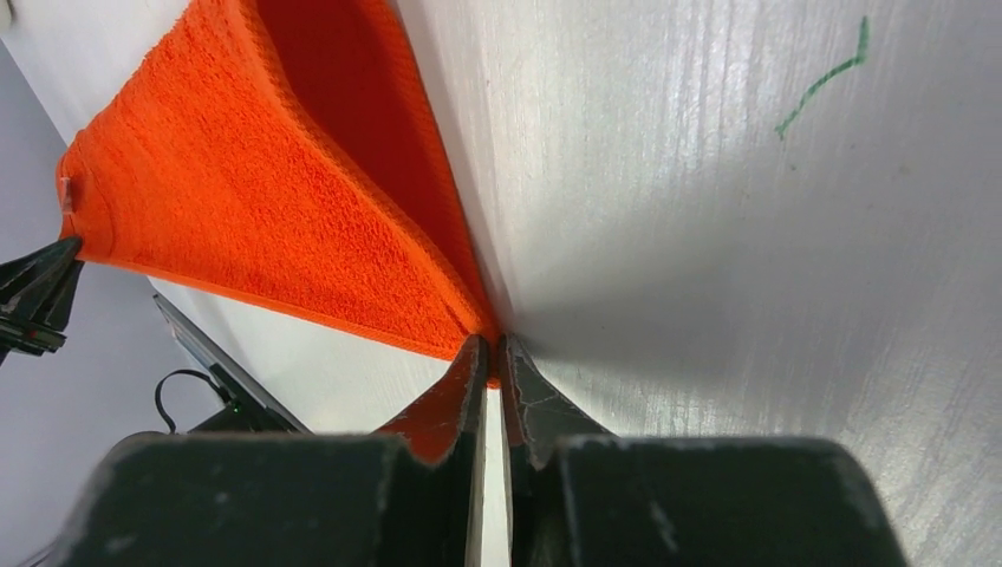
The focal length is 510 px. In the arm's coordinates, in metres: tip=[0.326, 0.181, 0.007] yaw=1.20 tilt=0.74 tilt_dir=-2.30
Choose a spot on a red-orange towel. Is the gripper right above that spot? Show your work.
Red-orange towel: at (262, 189)
Where the gripper would land: (503, 334)
Offset right in the image ≈ -0.116 m
Offset up in the image ≈ 0.013 m
Image right, in the arm's axes = (cos(yaw), sin(yaw)) = (cos(1.20), sin(1.20)) = (0.362, 0.932)
Image up, in the arm's axes = (-sin(yaw), cos(yaw)) = (-0.932, 0.362)
Move = offset right × image right + offset up × image up = -0.116 × (0.362, 0.932) + 0.013 × (-0.932, 0.362) = (-0.054, -0.103) m
Target = tip + move = (0.326, 0.181) + (-0.054, -0.103) = (0.272, 0.078) m
Distance to move = √((-0.054)² + (-0.103)²) = 0.116 m
Lined up (within 0.02 m)? 0.116 ≥ 0.02, so no
